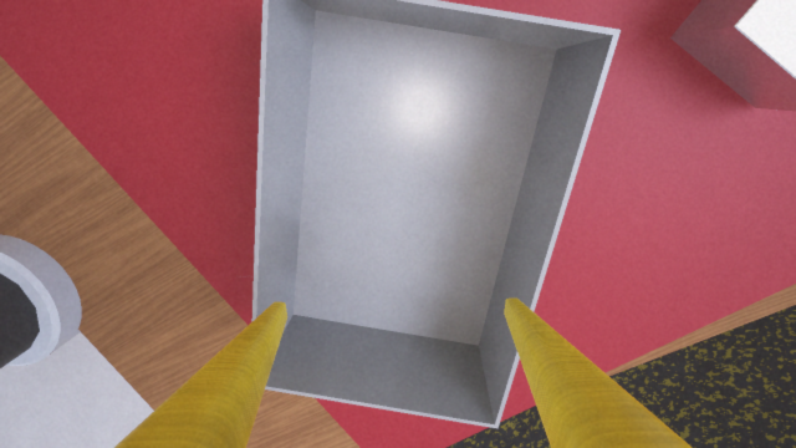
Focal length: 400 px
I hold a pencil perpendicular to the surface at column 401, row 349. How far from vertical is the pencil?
~90 degrees.
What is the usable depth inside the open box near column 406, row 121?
~65 millimetres.
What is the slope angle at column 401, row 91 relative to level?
~0 degrees.
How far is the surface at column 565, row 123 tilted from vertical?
~0 degrees.
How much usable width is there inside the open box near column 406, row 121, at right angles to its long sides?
~124 millimetres.
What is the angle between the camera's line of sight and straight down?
~20 degrees.
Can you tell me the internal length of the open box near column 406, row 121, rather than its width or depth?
~181 millimetres.
